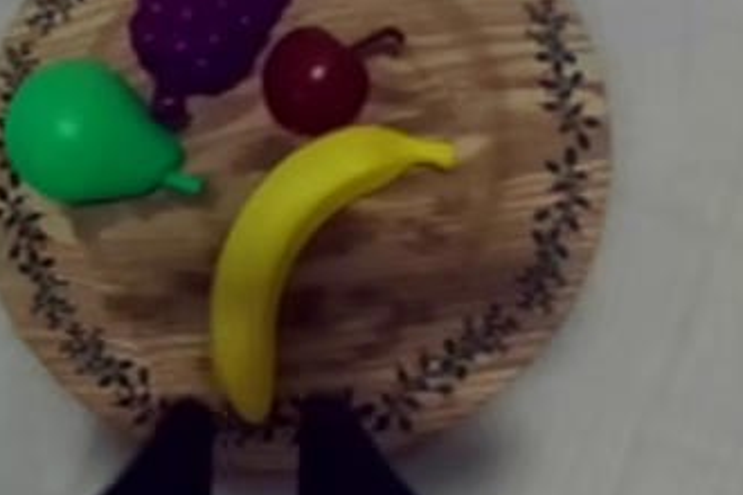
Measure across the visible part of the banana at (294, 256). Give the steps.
Real size: about 12.5 cm
Edge pixels: (214, 365), (388, 129)
Size in pixels = sqrt((388 - 214)^2 + (365 - 129)^2) = 293 px
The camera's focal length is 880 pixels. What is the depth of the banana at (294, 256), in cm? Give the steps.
Depth = focal length * real size / size in pixels = 880 * 12.5 / 293 = 37.5 cm
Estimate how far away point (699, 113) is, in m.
0.388
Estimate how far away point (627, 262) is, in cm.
38.2
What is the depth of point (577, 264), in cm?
37.1
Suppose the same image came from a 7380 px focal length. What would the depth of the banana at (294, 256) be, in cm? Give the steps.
Depth = focal length * real size / size in pixels = 7380 * 12.5 / 293 = 314.8 cm
